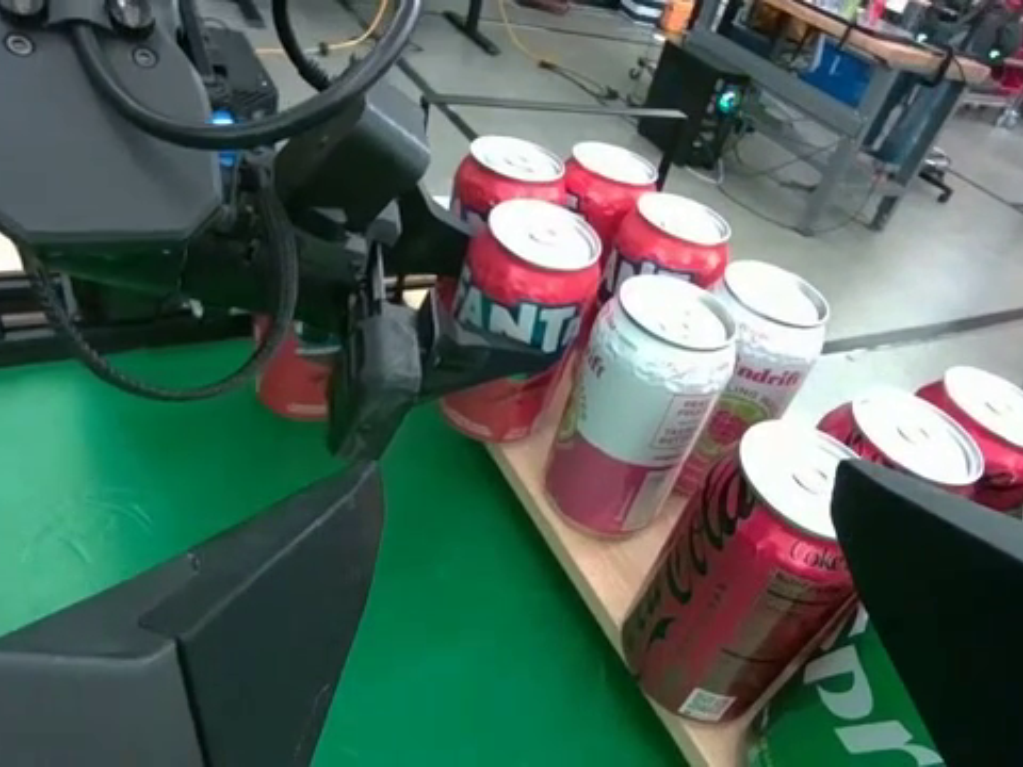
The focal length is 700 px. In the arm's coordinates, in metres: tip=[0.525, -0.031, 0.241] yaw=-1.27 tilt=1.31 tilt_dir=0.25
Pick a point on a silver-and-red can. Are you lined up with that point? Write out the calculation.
Silver-and-red can: at (744, 593)
Spot straight below the gripper: below the picture
Error right in the picture ~ 0.075 m
Error up in the picture ~ 0.070 m
Picture right, in the arm's axes = (cos(yaw), sin(yaw)) = (cos(-1.27), sin(-1.27)) = (0.296, -0.955)
Picture up, in the arm's axes = (-sin(yaw), cos(yaw)) = (0.955, 0.296)
Move = error right * picture right + error up * picture up = 0.075 * (0.296, -0.955) + 0.070 * (0.955, 0.296) = (0.089, -0.051) m
Target = tip + move = (0.525, -0.031) + (0.089, -0.051) = (0.614, -0.082) m
Distance to move = sqrt(0.089**2 + (-0.051)**2) = 0.103 m
Lined up (within 0.02 m)? 0.103 >= 0.02, so no
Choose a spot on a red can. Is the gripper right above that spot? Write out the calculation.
Red can: at (1015, 429)
Spot straight below the gripper: below the picture
Error right in the picture ~ 0.207 m
Error up in the picture ~ 0.153 m
Picture right, in the arm's axes = (cos(yaw), sin(yaw)) = (cos(-1.27), sin(-1.27)) = (0.296, -0.955)
Picture up, in the arm's axes = (-sin(yaw), cos(yaw)) = (0.955, 0.296)
Move = error right * picture right + error up * picture up = 0.207 * (0.296, -0.955) + 0.153 * (0.955, 0.296) = (0.207, -0.152) m
Target = tip + move = (0.525, -0.031) + (0.207, -0.152) = (0.732, -0.183) m
Distance to move = sqrt(0.207**2 + (-0.152)**2) = 0.257 m
Lined up (within 0.02 m)? 0.257 >= 0.02, so no
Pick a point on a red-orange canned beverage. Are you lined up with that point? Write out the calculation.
Red-orange canned beverage: at (887, 425)
Spot straight below the gripper: below the picture
Error right in the picture ~ 0.136 m
Error up in the picture ~ 0.135 m
Picture right, in the arm's axes = (cos(yaw), sin(yaw)) = (cos(-1.27), sin(-1.27)) = (0.296, -0.955)
Picture up, in the arm's axes = (-sin(yaw), cos(yaw)) = (0.955, 0.296)
Move = error right * picture right + error up * picture up = 0.136 * (0.296, -0.955) + 0.135 * (0.955, 0.296) = (0.169, -0.090) m
Target = tip + move = (0.525, -0.031) + (0.169, -0.090) = (0.694, -0.121) m
Distance to move = sqrt(0.169**2 + (-0.090)**2) = 0.191 m
Lined up (within 0.02 m)? 0.191 >= 0.02, so no
